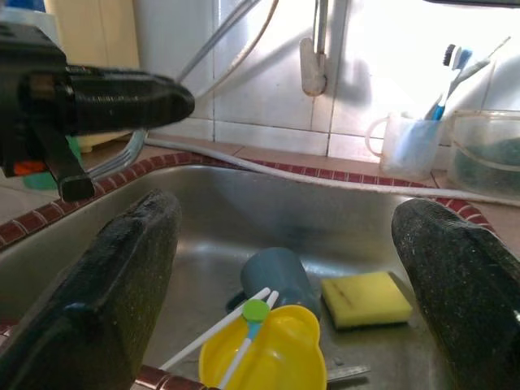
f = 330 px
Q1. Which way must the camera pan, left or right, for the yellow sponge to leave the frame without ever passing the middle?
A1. left

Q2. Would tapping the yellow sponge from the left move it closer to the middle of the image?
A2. no

